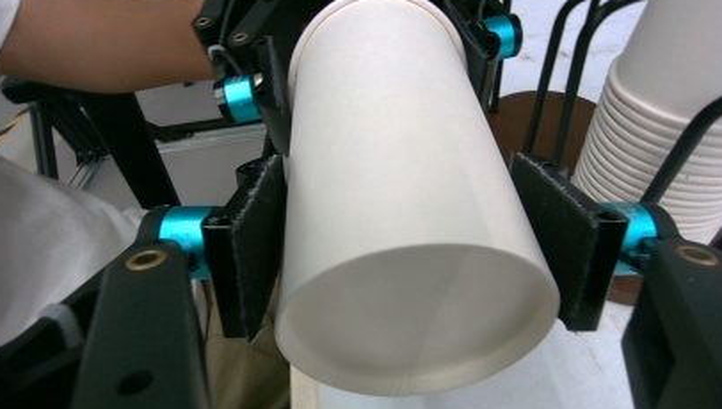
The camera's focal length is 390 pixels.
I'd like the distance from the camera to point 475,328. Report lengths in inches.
3.2 inches

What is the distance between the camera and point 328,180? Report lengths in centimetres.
7.7 centimetres

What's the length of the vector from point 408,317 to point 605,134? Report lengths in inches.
6.5 inches

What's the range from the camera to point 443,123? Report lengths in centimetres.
8.4 centimetres

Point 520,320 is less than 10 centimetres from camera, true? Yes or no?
yes

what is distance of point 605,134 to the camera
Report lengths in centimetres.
18.7 centimetres

